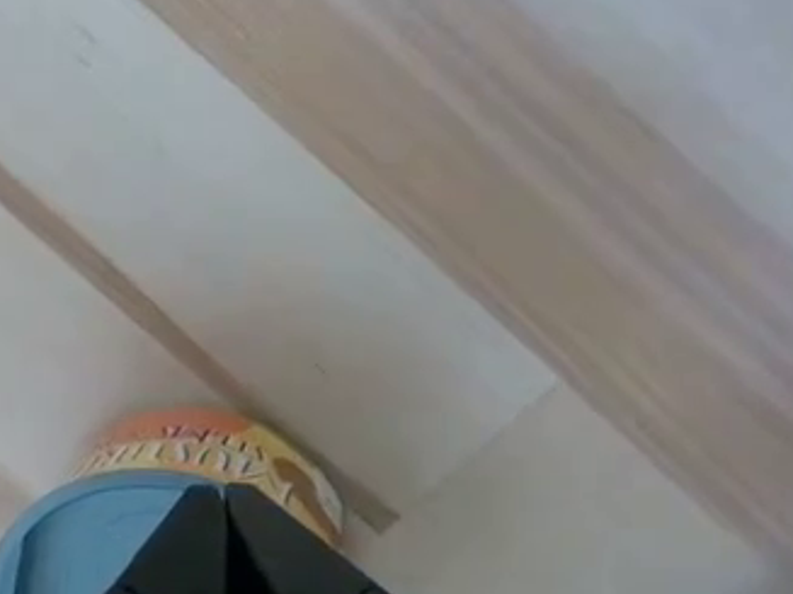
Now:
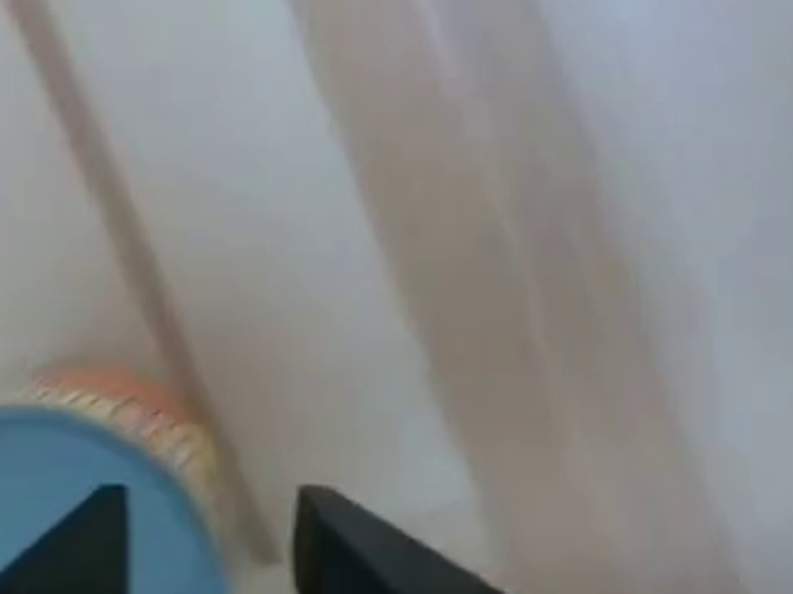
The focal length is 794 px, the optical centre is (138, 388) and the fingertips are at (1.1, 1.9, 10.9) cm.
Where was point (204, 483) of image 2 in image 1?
[276, 475]
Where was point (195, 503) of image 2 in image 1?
[270, 496]
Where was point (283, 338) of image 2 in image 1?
[297, 313]
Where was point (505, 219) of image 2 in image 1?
[456, 102]
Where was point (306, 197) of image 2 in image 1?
[258, 176]
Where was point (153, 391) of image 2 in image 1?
[203, 414]
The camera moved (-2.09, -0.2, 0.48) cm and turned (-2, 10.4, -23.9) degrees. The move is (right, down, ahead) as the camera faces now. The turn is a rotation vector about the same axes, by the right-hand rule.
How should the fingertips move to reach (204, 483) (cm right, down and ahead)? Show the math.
In image 1: (276, 475)
Lens distortion: small
Without the rotation = (276, 475) rotated by (2, -10.4, 23.9) degrees = (94, 465)
Parallax in x = 94 − 204 = -110 px
Pixels from centre = 94 − 138 = -44 px
Depth = (focal length × move right − pixels from centre × move ahead) / parallax = (794 × (-2.09) − (-44) × 0.48) / (-110) = (-1659.46 − (-21.12)) / (-110) = -1638.34 / (-110) = 14.9 cm
Right of the camera = (x − centre x) × depth / focal length = (204 − 138) × 14.9 / 794 = 1.2 cm
Down from the camera = (y − centre y) × depth / focal length = (483 − 388) × 14.9 / 794 = 1.8 cm
Offset = (right, down, depth) − fingertips = (1.2, 1.8, 14.9) − (1.1, 1.9, 10.9) = (0.1, -0.1, 4.0) cm
Would closing now pinch that exact spot? no
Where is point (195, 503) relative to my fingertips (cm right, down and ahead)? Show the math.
In image 1: (270, 496)
Lens distortion: small
Without the rotation = (270, 496) rotated by (2, -10.4, 23.9) degrees = (80, 482)
Parallax in x = 80 − 195 = -115 px
Pixels from centre = 80 − 138 = -58 px
Depth = (focal length × move right − pixels from centre × move ahead) / parallax = (794 × (-2.09) − (-58) × 0.48) / (-115) = (-1659.46 − (-27.84)) / (-115) = -1631.62 / (-115) = 14.2 cm
Right of the camera = (x − centre x) × depth / focal length = (195 − 138) × 14.2 / 794 = 1.0 cm
Down from the camera = (y − centre y) × depth / focal length = (503 − 388) × 14.2 / 794 = 2.1 cm
Offset = (right, down, depth) − fingertips = (1.0, 2.1, 14.2) − (1.1, 1.9, 10.9) = (-0.1, 0.2, 3.3) cm
Would closing now pinch that exact spot? no
